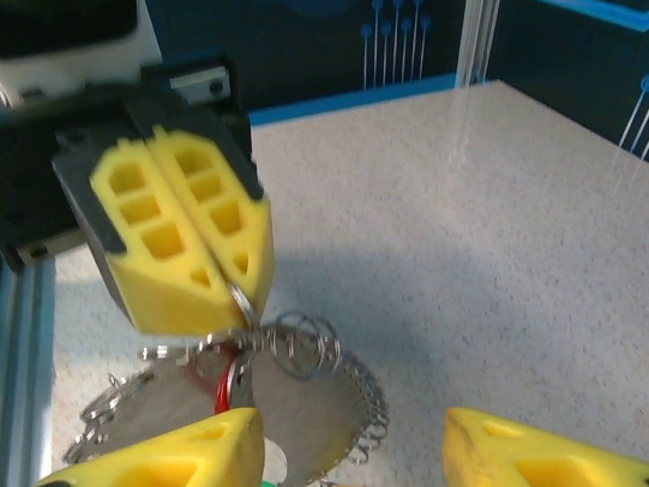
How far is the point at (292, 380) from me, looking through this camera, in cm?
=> About 15 cm.
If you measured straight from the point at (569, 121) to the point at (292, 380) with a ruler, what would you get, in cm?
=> It's about 69 cm.
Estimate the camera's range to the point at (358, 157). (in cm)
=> Roughly 62 cm from the viewpoint.
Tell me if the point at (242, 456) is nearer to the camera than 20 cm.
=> yes
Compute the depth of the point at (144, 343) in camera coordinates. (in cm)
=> Looks like 39 cm.
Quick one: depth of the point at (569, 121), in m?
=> 0.69 m from the camera.
